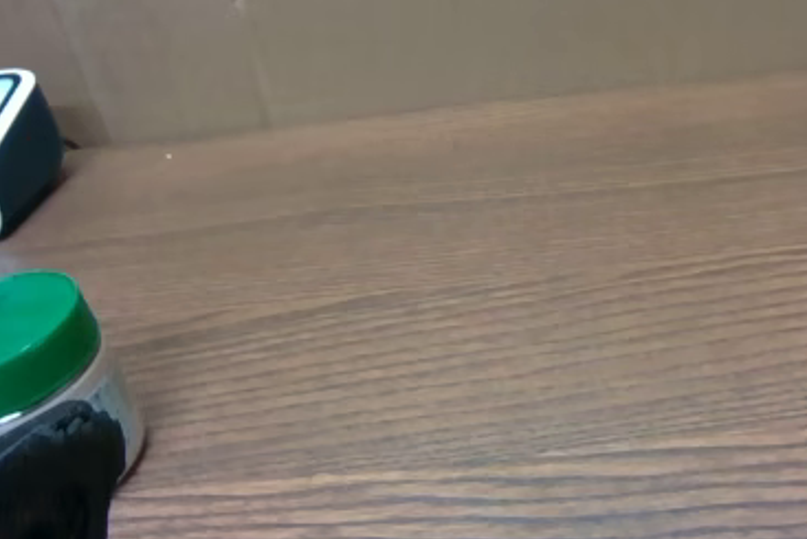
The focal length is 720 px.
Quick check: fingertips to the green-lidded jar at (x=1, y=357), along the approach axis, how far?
13.5 centimeters

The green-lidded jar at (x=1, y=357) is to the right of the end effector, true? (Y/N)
N

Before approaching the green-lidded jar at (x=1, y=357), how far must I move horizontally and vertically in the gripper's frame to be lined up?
left by 17.7 centimeters, down by 9.4 centimeters

